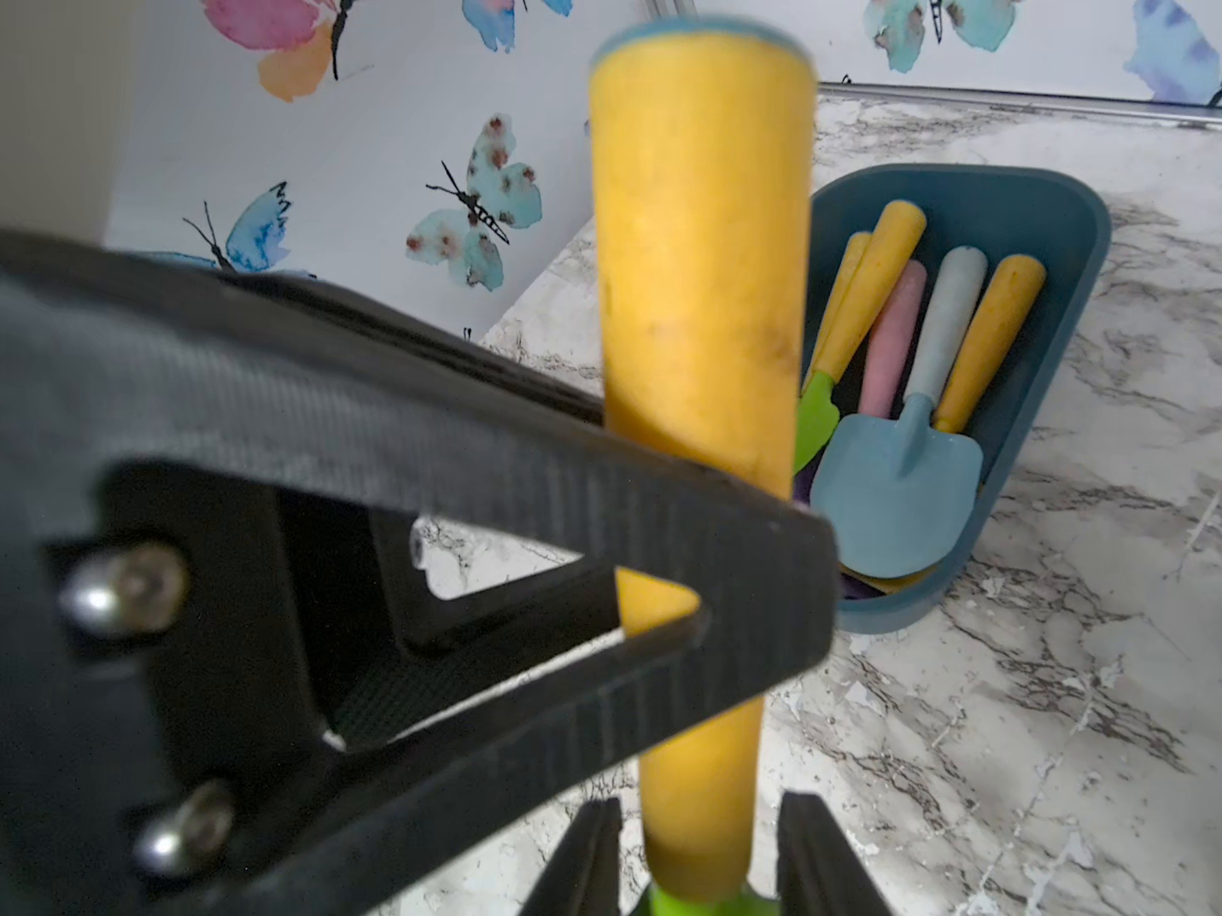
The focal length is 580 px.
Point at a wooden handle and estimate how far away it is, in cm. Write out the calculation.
Location: (1019, 275)
Opposite edges: (942, 431), (1029, 256)
Apparent size = sqrt((1029 - 942)^2 + (431 - 256)^2) = 195 px
Physical size: about 10.4 cm
Distance = focal length * physical size / apparent size = 580 * 10.4 / 195 = 30.9 cm
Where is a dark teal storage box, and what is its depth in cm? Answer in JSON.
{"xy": [1008, 211], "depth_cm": 30.6}
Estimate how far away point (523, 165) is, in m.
0.561
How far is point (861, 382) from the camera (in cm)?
32.7
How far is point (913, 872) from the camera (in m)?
0.235
